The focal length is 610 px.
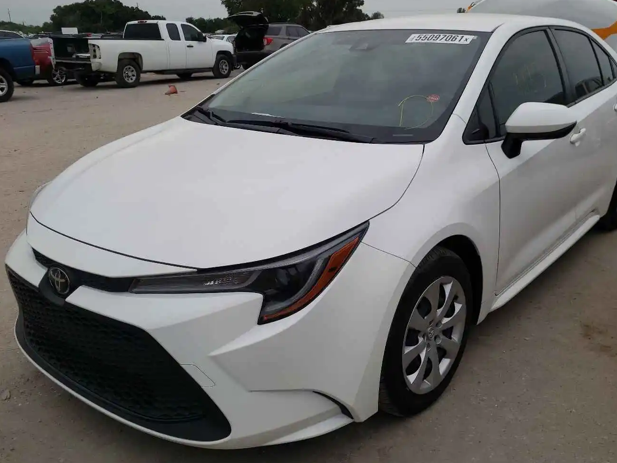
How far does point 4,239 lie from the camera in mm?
4764

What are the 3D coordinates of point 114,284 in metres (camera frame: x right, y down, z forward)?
(-0.65, 0.18, 2.07)

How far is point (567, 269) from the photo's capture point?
4.05 metres

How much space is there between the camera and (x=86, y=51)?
1693 cm

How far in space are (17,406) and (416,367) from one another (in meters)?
1.76

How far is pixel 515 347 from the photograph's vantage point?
313 cm

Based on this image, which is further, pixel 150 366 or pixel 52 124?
pixel 52 124

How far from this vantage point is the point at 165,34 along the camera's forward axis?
1744 centimetres

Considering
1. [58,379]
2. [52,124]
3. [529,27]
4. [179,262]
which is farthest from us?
[52,124]

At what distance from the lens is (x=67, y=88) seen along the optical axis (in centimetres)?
1728

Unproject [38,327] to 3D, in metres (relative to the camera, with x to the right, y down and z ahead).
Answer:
(-1.06, 0.38, 2.44)

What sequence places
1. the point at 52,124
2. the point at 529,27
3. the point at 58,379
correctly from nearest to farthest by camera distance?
the point at 58,379
the point at 529,27
the point at 52,124

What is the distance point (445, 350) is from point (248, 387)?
102cm

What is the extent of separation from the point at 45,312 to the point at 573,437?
2143 millimetres

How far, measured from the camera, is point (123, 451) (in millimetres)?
2438

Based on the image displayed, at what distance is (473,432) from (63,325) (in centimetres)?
167

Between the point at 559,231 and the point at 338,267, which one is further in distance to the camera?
the point at 559,231

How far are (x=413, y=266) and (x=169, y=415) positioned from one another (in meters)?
1.02

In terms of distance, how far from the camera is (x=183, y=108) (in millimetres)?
11992

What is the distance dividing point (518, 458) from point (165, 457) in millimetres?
1381

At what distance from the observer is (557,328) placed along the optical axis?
3.29 metres

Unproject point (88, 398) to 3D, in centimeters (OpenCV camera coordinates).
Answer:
(-82, 62, 229)
